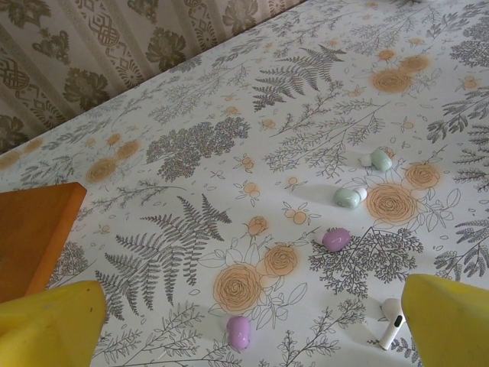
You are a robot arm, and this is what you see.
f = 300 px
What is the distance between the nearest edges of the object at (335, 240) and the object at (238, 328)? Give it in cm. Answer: 8.1 centimetres
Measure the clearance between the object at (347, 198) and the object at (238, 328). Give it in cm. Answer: 12.1 centimetres
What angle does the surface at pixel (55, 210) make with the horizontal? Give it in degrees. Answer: 2 deg
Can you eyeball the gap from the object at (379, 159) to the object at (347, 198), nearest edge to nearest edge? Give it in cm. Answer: 2.9 centimetres
